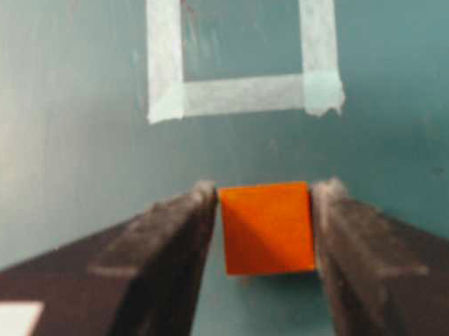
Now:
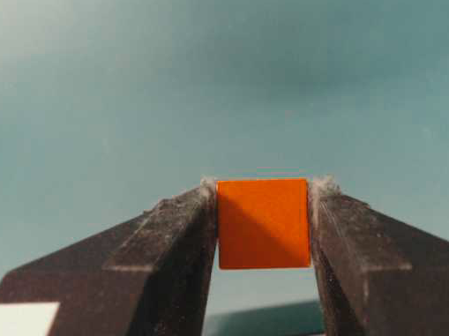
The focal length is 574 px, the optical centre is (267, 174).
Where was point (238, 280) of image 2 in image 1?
out of view
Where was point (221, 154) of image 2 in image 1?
out of view
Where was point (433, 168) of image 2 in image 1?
out of view
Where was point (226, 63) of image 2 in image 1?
out of view
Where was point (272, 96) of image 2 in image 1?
out of view
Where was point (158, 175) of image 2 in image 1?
out of view
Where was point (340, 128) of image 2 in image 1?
out of view
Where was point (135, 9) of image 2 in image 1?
out of view
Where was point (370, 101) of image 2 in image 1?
out of view
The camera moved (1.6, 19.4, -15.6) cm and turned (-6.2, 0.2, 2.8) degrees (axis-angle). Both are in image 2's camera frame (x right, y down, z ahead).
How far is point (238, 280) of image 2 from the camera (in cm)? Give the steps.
Same point in image 1: out of view, so can't triangulate
Estimated depth ≈ 32.0 cm
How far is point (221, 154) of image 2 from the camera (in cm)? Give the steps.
Same point in image 1: out of view, so can't triangulate
Estimated depth ≈ 32.6 cm
